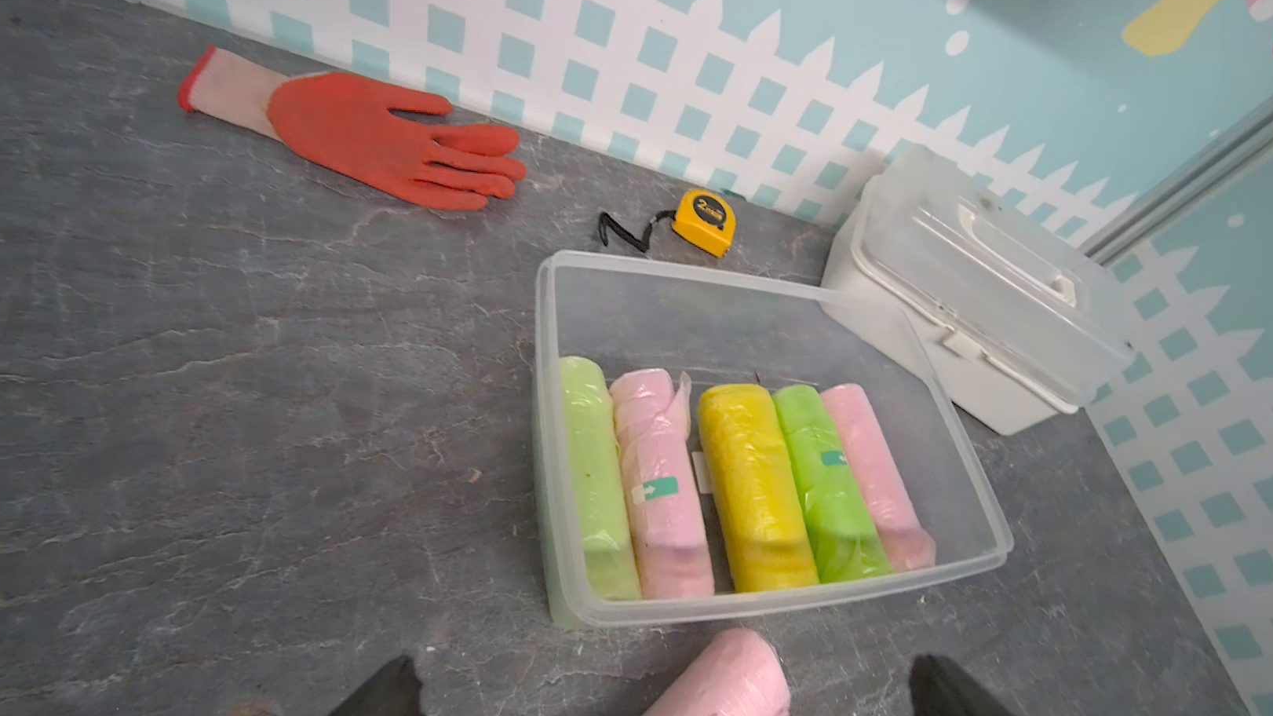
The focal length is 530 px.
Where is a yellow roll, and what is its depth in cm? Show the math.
Pixel: (760, 512)
Edges: (715, 497), (792, 479)
Apparent size = √((792 − 715)² + (497 − 479)²) = 79 px
Physical size ≈ 5.2 cm
Depth = focal length × physical size / apparent size = 530 × 5.2 / 79 = 34.9 cm
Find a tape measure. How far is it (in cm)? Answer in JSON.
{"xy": [702, 217], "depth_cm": 49.7}
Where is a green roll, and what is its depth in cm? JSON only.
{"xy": [849, 551], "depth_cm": 34.1}
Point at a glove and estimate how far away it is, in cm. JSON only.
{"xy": [435, 165], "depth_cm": 41.6}
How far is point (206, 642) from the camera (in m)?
0.235
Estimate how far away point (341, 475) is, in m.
0.290
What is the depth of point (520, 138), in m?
0.488
